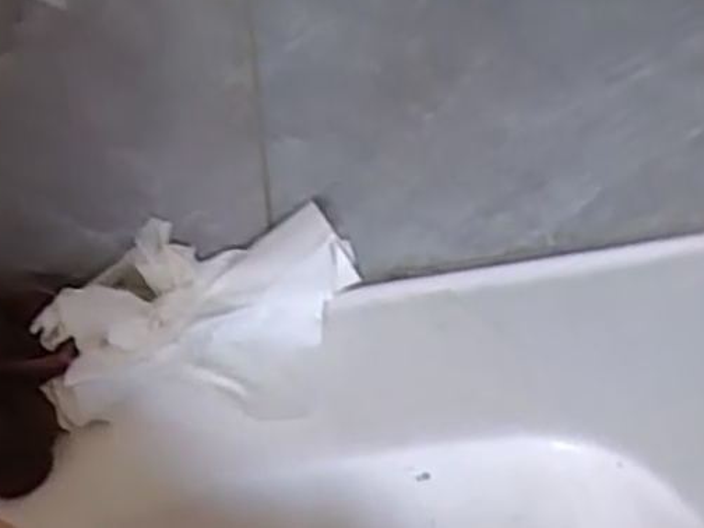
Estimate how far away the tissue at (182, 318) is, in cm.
47.2
